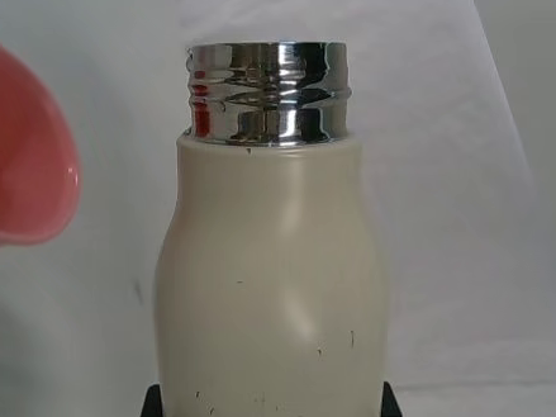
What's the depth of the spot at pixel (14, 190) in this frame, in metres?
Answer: 0.183 m
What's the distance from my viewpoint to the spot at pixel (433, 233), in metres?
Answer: 0.508 m
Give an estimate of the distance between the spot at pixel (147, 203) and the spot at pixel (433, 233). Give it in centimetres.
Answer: 28.6 cm
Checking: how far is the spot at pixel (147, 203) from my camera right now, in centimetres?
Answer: 39.3 cm
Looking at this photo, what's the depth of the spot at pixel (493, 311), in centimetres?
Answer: 47.9 cm
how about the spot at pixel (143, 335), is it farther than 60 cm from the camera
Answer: No
